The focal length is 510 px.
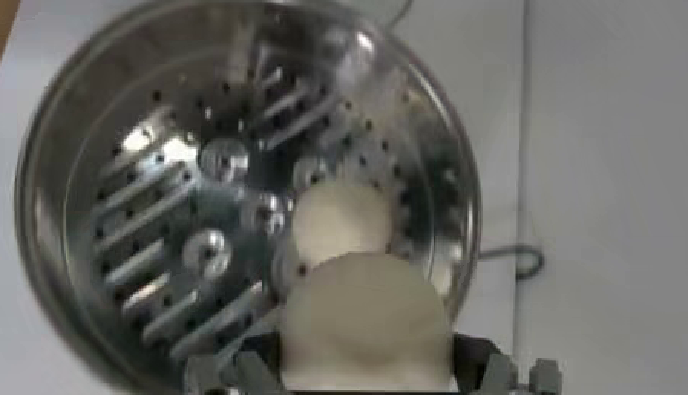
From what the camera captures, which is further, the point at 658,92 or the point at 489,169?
the point at 658,92

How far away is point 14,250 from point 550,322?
1.869ft

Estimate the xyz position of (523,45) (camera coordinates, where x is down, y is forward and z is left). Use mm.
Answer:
(-201, 686, -237)

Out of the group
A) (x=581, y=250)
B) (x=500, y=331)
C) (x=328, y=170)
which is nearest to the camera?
(x=328, y=170)

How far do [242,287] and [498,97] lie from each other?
436mm

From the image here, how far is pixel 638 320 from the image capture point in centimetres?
59.9

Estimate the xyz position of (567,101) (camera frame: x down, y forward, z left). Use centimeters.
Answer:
(-12.3, 66.5, -28.9)

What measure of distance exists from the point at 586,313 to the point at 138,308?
49.2 cm

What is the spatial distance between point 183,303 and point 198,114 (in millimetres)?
148

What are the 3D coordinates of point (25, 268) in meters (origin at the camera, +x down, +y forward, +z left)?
(0.040, 0.278, 0.178)

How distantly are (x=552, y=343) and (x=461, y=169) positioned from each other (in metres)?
0.318

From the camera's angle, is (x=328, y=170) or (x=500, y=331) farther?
(x=500, y=331)

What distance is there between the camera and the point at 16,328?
0.462 m

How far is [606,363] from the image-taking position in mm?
574

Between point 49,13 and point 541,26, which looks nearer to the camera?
point 49,13

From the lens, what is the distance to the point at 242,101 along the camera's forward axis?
1.359 ft

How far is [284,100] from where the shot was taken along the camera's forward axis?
421 millimetres

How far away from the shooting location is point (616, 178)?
65.1cm

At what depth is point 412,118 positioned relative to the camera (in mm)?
389

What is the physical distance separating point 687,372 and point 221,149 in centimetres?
59.6

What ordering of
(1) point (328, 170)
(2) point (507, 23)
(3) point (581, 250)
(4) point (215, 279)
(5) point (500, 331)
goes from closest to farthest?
(4) point (215, 279)
(1) point (328, 170)
(5) point (500, 331)
(3) point (581, 250)
(2) point (507, 23)

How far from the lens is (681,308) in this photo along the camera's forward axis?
0.617 m

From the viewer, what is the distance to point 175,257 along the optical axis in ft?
1.210
